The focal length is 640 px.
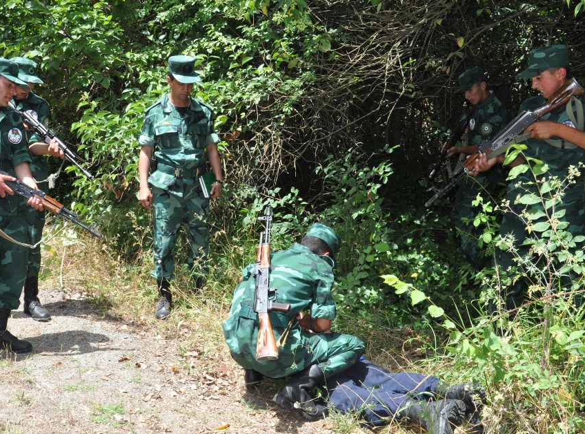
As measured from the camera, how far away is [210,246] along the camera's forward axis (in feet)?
21.2

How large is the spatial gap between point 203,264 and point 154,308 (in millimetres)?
600

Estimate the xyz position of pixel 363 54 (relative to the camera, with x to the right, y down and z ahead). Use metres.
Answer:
(0.65, -1.48, 5.79)

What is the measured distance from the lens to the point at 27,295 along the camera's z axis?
18.5 ft

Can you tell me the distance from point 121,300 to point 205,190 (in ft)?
4.36

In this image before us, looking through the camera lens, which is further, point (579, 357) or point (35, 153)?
point (35, 153)

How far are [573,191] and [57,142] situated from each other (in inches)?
164

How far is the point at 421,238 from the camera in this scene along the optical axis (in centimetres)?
648

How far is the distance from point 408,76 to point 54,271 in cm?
427

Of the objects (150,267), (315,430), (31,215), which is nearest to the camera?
(315,430)

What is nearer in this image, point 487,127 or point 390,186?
point 487,127

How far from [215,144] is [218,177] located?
0.96 feet

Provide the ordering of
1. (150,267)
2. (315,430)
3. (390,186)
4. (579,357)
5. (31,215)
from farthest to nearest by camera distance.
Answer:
(390,186), (150,267), (31,215), (315,430), (579,357)

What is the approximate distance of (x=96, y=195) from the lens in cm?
672

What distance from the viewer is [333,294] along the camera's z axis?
5.45 metres

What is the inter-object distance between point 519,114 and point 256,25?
3.14m

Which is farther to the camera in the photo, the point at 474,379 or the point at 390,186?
the point at 390,186

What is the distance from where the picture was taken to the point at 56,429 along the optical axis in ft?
12.7

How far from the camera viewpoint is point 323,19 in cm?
627

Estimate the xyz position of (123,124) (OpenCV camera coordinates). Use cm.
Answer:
(-175, -95, 653)

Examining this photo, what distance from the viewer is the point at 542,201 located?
403 centimetres

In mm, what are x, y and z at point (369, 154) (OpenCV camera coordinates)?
(905, -736, 7515)

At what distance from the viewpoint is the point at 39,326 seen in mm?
5404
